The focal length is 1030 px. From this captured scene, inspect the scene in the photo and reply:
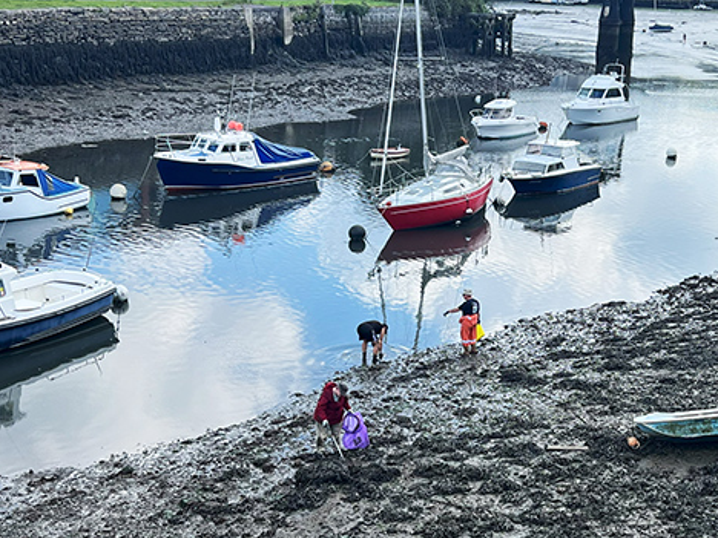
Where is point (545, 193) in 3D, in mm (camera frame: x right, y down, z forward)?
(6374, -2571, 34738)

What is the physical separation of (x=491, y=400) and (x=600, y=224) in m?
15.8

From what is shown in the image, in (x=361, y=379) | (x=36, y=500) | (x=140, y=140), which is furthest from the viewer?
(x=140, y=140)

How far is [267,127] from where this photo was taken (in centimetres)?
4682

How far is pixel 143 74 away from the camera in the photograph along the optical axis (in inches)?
1985

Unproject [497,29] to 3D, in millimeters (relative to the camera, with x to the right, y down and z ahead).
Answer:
(9276, -15864, 68327)

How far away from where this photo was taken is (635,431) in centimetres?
1469

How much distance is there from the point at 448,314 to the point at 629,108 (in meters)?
29.9

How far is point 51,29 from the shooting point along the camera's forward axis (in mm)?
47569

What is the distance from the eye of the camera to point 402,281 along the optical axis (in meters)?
25.5

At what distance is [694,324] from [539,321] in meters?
3.23

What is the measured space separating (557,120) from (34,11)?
24.3 metres

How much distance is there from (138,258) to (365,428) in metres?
13.7

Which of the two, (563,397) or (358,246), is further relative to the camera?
(358,246)

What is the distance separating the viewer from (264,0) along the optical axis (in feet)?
207

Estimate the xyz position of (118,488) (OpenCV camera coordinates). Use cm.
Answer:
(-330, 306, 1471)

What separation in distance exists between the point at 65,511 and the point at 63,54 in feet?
120

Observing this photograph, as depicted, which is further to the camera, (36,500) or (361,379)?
(361,379)

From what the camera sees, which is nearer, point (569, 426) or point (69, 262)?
point (569, 426)

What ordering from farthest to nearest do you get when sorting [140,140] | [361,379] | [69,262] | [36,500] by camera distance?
[140,140] → [69,262] → [361,379] → [36,500]

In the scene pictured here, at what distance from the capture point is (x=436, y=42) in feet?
219

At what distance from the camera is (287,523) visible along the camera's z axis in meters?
13.2

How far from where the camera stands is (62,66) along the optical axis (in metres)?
47.1
